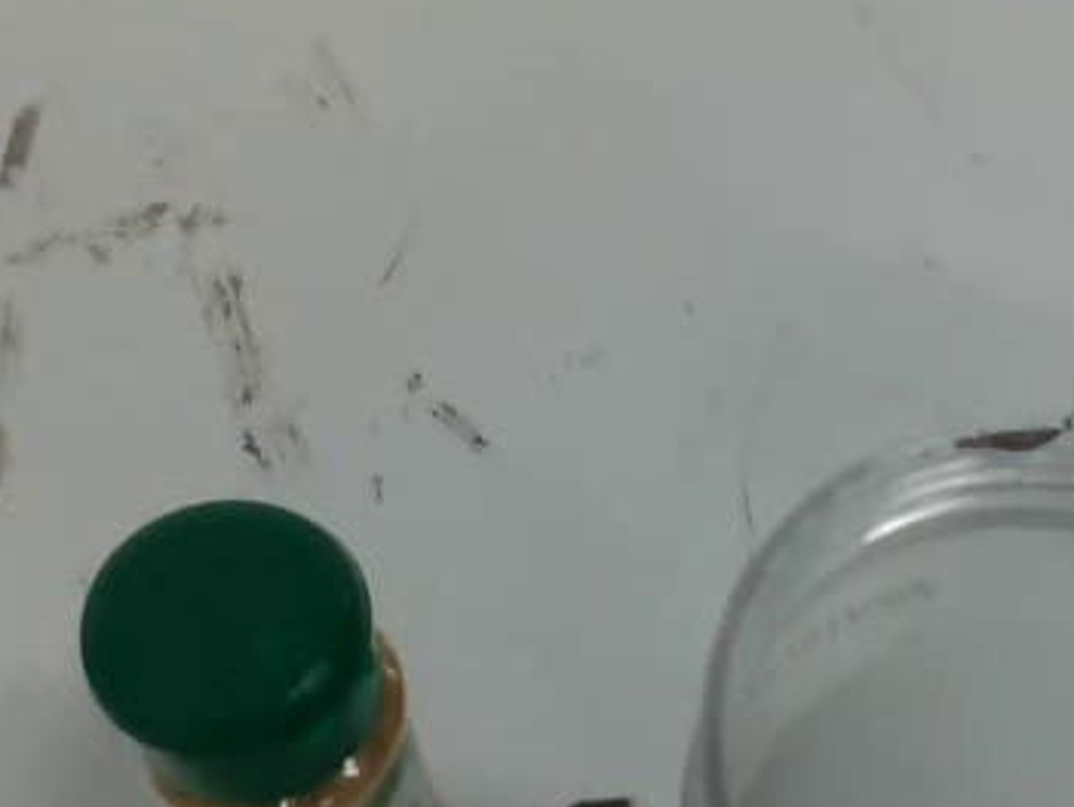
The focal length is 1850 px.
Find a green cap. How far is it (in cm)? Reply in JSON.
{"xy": [225, 627], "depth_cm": 23.7}
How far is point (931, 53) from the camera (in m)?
0.420
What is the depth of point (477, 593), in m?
0.354
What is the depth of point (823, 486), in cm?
36.6
